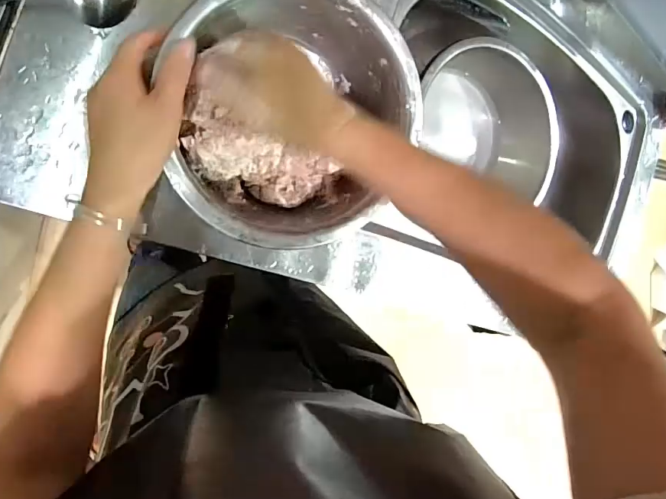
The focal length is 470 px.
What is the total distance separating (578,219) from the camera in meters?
0.81

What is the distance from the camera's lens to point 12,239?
562 mm

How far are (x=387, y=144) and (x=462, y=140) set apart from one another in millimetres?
412

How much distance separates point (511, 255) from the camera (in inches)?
10.25

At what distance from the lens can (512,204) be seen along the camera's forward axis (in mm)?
282

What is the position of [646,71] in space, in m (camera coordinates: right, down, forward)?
(0.516, -0.288, 0.597)

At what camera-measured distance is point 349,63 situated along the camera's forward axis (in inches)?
16.01

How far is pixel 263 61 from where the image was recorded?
29.6 centimetres

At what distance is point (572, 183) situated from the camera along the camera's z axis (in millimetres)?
773

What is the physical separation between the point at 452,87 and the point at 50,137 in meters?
0.55

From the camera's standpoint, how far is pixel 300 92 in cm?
29.4

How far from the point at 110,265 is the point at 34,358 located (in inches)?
3.02

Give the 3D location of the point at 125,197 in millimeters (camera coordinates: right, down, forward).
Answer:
(-127, -33, 269)

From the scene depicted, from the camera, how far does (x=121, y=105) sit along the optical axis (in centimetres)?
26.2

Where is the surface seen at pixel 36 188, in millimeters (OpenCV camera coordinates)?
(-248, -55, 338)
